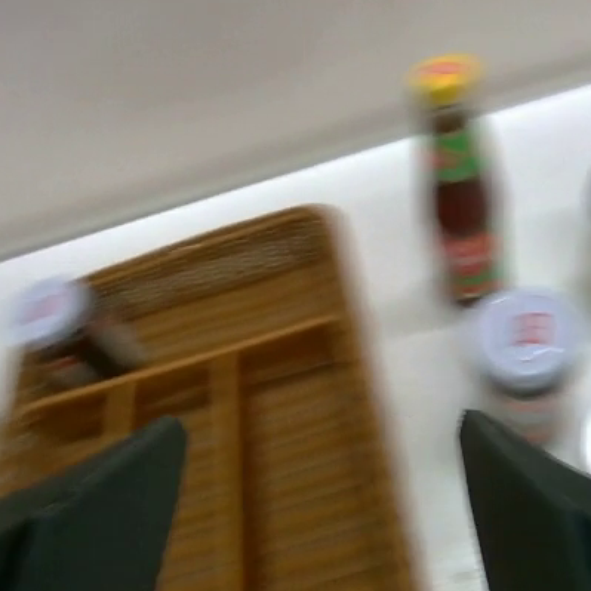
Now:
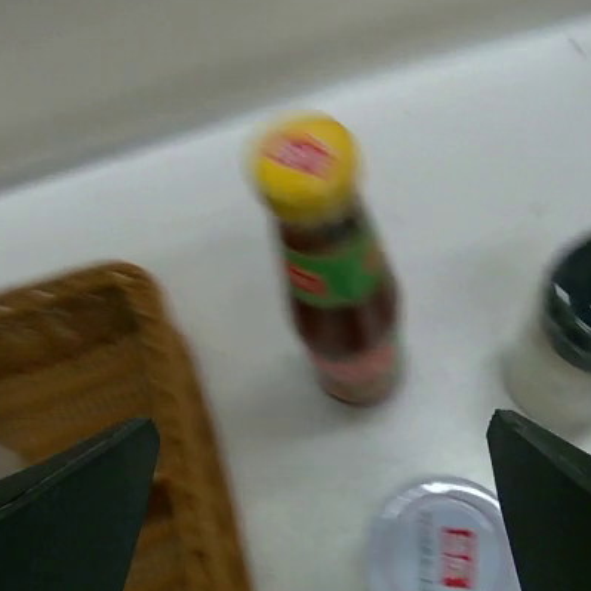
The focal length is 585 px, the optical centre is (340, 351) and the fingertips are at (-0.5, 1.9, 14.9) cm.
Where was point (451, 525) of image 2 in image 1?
[533, 311]
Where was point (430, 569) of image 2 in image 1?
[515, 335]
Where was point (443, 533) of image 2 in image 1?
[528, 316]
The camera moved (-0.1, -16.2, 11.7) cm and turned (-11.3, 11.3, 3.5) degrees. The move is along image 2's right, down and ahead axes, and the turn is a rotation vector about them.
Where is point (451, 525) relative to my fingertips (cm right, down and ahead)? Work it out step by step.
Match in image 1: (533, 311)
Lens distortion: small
Corrected for the turn = (533, 311) rotated by (11.3, -11.3, -3.5) degrees = (409, 188)
Shift in y = 188 - 525 = -337 px
Pixels from centre = 188 - 351 = -163 px
Depth = (focal length * move down - pixels from centre * move ahead) / shift = (585 * (-16.2) - (-163) * 11.7) / (-337) = (-9477 - (-1907.1)) / (-337) = -7569.9 / (-337) = 22.5 cm
Right of the camera = (x - centre x) * depth / focal length = (451 - 340) * 22.5 / 585 = 4.3 cm
Down from the camera = (y - centre y) * depth / focal length = (525 - 351) * 22.5 / 585 = 6.7 cm
From the fingertips = (right, down, depth) - fingertips = (4.3, 6.7, 22.5) - (-0.5, 1.9, 14.9) = (4.8, 4.8, 7.6) cm
Between the fingers? no
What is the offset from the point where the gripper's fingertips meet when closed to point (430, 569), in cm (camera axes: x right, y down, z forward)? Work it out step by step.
Match in image 1: (515, 335)
Lens distortion: small
Corrected for the turn = (515, 335) rotated by (11.3, -11.3, -3.5) degrees = (393, 213)
Shift in y = 213 - 569 = -356 px
Pixels from centre = 213 - 351 = -138 px
Depth = (focal length * move down - pixels from centre * move ahead) / shift = (585 * (-16.2) - (-138) * 11.7) / (-356) = (-9477 - (-1614.6)) / (-356) = -7862.4 / (-356) = 22.1 cm
Right of the camera = (x - centre x) * depth / focal length = (430 - 340) * 22.1 / 585 = 3.4 cm
Down from the camera = (y - centre y) * depth / focal length = (569 - 351) * 22.1 / 585 = 8.2 cm
From the fingertips = (right, down, depth) - fingertips = (3.4, 8.2, 22.1) - (-0.5, 1.9, 14.9) = (3.9, 6.3, 7.2) cm
Between the fingers? no
